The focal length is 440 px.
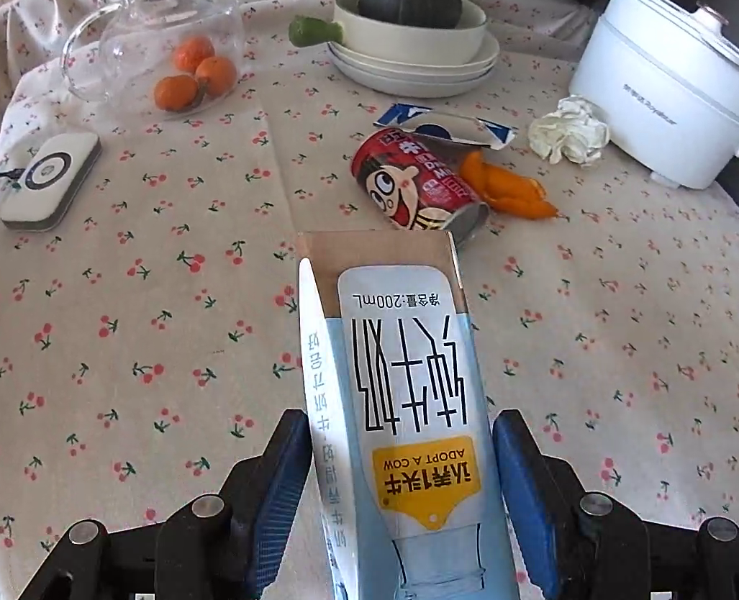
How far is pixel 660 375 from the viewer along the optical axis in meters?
0.25

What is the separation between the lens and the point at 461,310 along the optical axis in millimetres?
116

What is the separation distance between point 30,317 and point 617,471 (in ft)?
1.22

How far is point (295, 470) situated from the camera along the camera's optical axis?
0.10 meters

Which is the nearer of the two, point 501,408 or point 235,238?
point 501,408

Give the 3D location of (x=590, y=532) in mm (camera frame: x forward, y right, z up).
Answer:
(63, 38, -41)

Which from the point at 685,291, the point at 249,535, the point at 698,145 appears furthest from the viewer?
the point at 698,145

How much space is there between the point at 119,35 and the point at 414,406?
0.38 m

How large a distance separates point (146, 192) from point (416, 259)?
0.814 ft

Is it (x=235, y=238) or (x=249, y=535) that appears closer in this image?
(x=249, y=535)

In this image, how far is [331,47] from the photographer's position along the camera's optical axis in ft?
1.25

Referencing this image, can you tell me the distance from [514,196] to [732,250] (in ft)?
0.98

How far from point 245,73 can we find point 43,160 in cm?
21.2

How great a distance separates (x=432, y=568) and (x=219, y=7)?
1.383 feet

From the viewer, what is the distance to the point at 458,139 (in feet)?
0.95

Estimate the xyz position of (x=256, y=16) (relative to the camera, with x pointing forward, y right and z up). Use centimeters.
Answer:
(40.1, -13.0, 31.0)

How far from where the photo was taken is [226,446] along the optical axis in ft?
0.67

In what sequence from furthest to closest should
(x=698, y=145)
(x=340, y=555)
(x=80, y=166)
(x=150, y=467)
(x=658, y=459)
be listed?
(x=698, y=145) > (x=80, y=166) > (x=658, y=459) > (x=150, y=467) > (x=340, y=555)

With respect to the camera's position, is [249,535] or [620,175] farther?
[620,175]

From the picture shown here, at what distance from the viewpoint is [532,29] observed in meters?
0.50

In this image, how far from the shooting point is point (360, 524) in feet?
0.30

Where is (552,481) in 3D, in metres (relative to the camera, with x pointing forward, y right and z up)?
(0.079, 0.037, -0.037)

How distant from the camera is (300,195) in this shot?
0.30 meters
